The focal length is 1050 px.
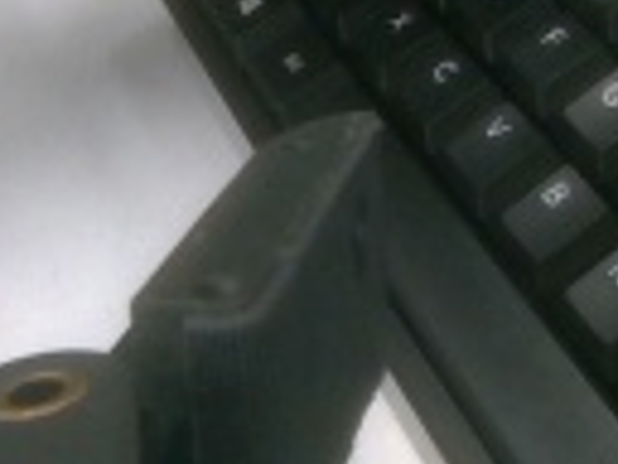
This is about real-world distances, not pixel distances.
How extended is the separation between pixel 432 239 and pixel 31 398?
10.9 centimetres

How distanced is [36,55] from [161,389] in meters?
0.222

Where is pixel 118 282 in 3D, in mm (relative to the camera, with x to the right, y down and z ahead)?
(-36, 9, 228)

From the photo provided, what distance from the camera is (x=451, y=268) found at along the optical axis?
0.561 feet

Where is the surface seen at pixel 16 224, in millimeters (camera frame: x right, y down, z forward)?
(-61, -3, 251)

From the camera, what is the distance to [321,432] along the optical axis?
8.4cm

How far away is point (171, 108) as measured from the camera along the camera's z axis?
9.82 inches

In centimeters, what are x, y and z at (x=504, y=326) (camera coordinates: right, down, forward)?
(3.0, 1.4, 16.1)

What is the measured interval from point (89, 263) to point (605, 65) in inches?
4.57

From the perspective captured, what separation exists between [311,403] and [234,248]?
0.013 meters

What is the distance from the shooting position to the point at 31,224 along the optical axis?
24.9 centimetres

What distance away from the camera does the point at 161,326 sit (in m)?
0.074

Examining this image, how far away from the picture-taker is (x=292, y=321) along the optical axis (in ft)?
0.253

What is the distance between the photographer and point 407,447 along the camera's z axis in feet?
0.584

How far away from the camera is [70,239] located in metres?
0.242

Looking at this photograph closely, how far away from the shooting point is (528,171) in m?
0.173
